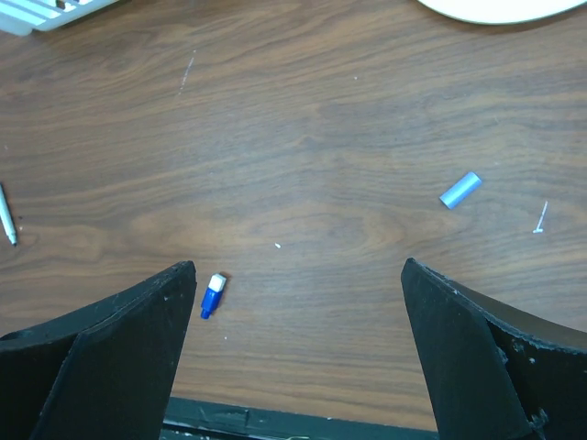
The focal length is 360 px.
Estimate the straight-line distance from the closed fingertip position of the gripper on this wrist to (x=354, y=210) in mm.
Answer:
169

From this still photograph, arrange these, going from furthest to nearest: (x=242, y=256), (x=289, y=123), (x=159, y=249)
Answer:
1. (x=159, y=249)
2. (x=242, y=256)
3. (x=289, y=123)

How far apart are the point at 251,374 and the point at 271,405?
3.5cm

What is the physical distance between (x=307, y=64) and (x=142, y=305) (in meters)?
0.272

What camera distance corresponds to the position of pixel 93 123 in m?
0.399

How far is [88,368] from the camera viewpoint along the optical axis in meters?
0.076

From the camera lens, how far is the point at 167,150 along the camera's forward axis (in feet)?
1.207

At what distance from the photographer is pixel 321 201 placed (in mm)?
318

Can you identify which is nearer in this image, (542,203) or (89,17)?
(542,203)

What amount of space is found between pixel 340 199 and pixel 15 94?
42.8cm

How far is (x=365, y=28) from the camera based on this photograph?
295mm

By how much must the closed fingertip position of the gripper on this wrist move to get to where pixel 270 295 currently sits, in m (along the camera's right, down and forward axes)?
(-0.028, 0.048, 0.191)

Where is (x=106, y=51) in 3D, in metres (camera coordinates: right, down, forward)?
(-0.210, -0.188, 0.385)

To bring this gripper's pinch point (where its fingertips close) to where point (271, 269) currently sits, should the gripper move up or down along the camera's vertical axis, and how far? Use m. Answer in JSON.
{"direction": "down", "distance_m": 0.023}

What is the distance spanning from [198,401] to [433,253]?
283 mm

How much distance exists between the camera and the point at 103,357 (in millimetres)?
81

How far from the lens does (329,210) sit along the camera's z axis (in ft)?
1.035

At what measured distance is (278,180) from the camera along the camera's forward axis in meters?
0.329

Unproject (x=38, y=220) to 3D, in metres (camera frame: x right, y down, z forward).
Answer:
(-0.324, -0.006, 0.439)

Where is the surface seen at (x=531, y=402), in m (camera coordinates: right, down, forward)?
(0.043, 0.033, 0.066)

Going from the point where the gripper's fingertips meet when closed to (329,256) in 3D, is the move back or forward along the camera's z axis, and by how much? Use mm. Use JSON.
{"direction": "forward", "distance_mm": 169}

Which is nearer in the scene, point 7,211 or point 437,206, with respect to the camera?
point 437,206

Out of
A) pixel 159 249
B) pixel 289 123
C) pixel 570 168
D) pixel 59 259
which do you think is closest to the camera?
pixel 570 168

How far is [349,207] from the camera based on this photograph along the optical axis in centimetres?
30.9

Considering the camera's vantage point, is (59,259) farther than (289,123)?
Yes

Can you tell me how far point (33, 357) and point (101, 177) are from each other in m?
0.391

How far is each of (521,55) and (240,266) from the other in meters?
0.287
